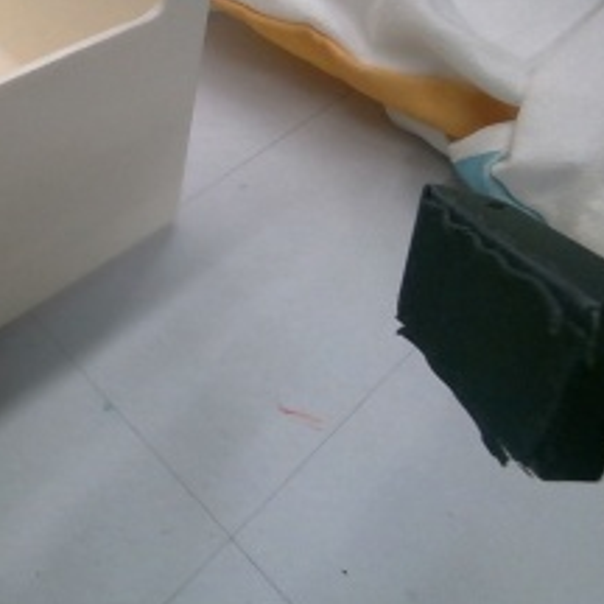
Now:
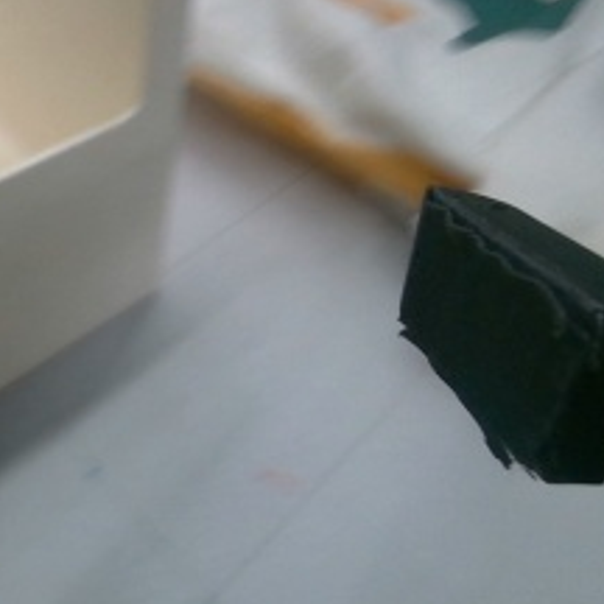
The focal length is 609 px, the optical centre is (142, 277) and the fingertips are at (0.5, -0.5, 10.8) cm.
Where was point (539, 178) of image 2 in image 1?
[582, 101]
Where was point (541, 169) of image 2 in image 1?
[585, 92]
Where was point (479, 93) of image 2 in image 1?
[523, 14]
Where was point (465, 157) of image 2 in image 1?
[507, 79]
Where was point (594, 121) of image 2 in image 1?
out of view
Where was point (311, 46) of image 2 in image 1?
out of view
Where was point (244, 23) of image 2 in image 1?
out of view
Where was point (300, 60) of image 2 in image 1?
out of view
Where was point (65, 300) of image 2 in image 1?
[72, 243]
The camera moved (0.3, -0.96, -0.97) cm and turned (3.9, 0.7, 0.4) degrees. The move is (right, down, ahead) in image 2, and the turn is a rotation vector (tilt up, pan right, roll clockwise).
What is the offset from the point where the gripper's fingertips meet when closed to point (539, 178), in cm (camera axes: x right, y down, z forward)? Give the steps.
In image 1: (582, 101)
Lens distortion: small
With the camera's turn undone = (582, 101) rotated by (-3.9, -0.7, -0.4) degrees = (562, 143)
Parallax in y = 143 - 178 = -35 px
Pixels from centre = 143 - 277 = -134 px
Depth = (focal length * move down - pixels from centre * move ahead) / parallax = (609 * (-0.96) - (-134) * (-0.97)) / (-35) = (-584.64 - 129.98) / (-35) = -714.62 / (-35) = 20.4 cm
Right of the camera = (x - centre x) * depth / focal length = (539 - 142) * 20.4 / 609 = 13.3 cm
Down from the camera = (y - centre y) * depth / focal length = (178 - 277) * 20.4 / 609 = -3.3 cm
Offset = (right, down, depth) - fingertips = (13.3, -3.3, 20.4) - (0.5, -0.5, 10.8) = (12.8, -2.8, 9.6) cm
Would the fingertips close on that exact spot? no
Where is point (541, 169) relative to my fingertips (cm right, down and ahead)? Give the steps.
In image 1: (585, 92)
Lens distortion: small
With the camera's turn undone = (585, 92) rotated by (-3.9, -0.7, -0.4) degrees = (565, 135)
Parallax in y = 135 - 169 = -34 px
Pixels from centre = 135 - 277 = -142 px
Depth = (focal length * move down - pixels from centre * move ahead) / parallax = (609 * (-0.96) - (-142) * (-0.97)) / (-34) = (-584.64 - 137.74) / (-34) = -722.38 / (-34) = 21.2 cm
Right of the camera = (x - centre x) * depth / focal length = (541 - 142) * 21.2 / 609 = 13.9 cm
Down from the camera = (y - centre y) * depth / focal length = (169 - 277) * 21.2 / 609 = -3.8 cm
Offset = (right, down, depth) - fingertips = (13.9, -3.8, 21.2) - (0.5, -0.5, 10.8) = (13.4, -3.3, 10.4) cm
Would the fingertips close on that exact spot? no
